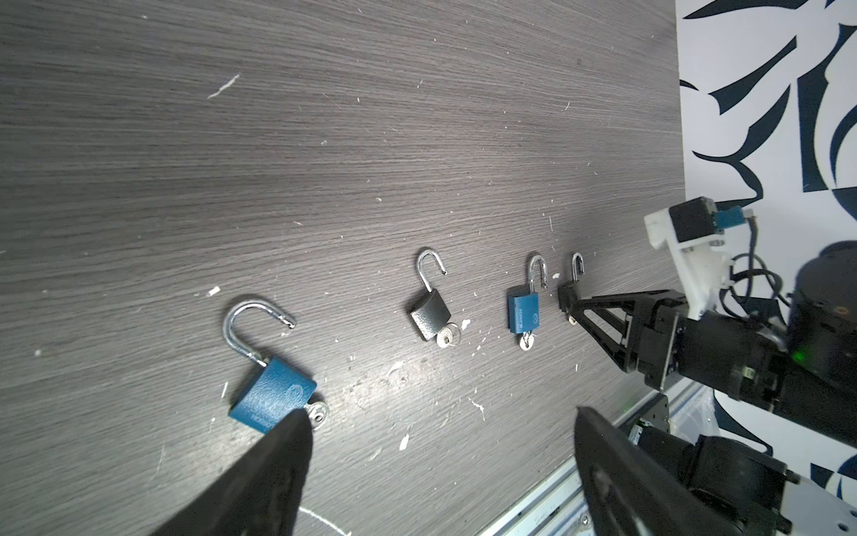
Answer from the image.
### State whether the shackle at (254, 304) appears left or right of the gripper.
Should be left.

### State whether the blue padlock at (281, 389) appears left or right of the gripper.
Should be left.

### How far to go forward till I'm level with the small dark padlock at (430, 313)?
0.141 metres from the fingertips.

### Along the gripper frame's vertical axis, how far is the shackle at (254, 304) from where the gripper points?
It's 0.023 metres down in the gripper's frame.

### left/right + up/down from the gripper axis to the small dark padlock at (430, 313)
Move 0.005 metres left and 0.063 metres down.

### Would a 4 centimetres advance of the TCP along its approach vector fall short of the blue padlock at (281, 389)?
Yes

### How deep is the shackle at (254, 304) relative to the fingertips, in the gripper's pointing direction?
That'd be 0.097 metres.

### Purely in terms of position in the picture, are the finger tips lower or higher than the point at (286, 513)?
The finger tips are higher in the picture.

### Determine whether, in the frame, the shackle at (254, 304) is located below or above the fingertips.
The shackle at (254, 304) appears above the fingertips in the frame.

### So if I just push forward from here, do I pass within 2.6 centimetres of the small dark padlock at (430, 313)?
No

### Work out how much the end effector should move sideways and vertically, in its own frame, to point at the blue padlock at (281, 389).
Shift 0.098 metres left and 0.067 metres down.

